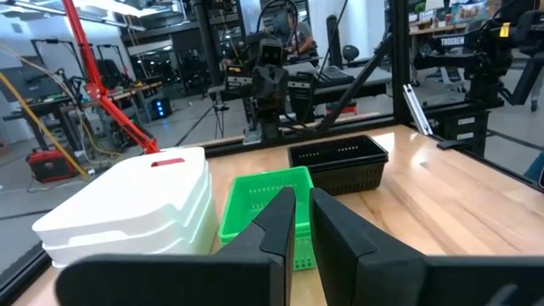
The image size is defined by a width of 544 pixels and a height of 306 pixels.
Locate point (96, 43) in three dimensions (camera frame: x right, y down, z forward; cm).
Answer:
(-263.9, -166.7, 404.2)

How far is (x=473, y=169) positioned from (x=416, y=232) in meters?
0.22

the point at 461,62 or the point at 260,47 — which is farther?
the point at 461,62

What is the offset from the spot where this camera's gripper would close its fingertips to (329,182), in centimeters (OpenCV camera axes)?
(8.1, 2.5, 34.8)

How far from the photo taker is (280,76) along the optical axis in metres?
0.56

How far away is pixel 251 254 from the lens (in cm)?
5.9

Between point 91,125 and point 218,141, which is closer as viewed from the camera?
point 218,141

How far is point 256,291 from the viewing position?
3.6 centimetres

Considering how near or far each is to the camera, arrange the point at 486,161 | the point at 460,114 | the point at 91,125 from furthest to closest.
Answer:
the point at 91,125 > the point at 460,114 > the point at 486,161

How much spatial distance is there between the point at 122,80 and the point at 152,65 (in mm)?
524

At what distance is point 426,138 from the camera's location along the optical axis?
649 mm

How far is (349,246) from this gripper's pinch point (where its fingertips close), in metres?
0.05

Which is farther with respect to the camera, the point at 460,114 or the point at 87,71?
the point at 460,114

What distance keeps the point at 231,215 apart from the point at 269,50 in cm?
38.3

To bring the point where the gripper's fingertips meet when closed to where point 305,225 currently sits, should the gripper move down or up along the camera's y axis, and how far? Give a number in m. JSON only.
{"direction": "down", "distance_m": 0.054}

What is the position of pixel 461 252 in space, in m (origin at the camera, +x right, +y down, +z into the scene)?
(0.215, 0.111, 0.312)

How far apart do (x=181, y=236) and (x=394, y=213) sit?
29.6 centimetres

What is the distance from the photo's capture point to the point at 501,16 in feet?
2.05

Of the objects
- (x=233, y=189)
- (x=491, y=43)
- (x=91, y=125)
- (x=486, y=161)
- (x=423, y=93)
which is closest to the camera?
(x=233, y=189)

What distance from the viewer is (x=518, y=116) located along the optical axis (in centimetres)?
271.7

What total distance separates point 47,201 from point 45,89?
166.0 centimetres

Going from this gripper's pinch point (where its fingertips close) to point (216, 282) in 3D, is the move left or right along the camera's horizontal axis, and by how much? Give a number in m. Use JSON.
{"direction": "left", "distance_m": 0.018}

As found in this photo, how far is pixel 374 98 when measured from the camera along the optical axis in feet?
3.40

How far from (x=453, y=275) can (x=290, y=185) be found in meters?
0.40

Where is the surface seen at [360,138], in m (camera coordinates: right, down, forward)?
(0.171, -0.034, 0.544)

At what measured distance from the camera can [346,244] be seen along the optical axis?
0.06 meters

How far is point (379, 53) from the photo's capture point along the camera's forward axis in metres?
0.70
